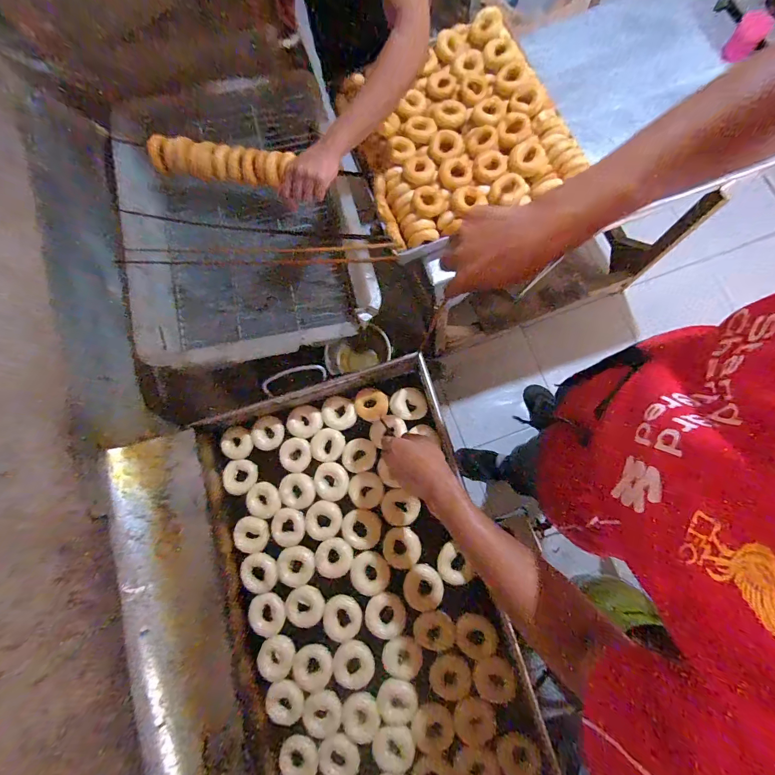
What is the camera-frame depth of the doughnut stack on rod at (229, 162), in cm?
79.8
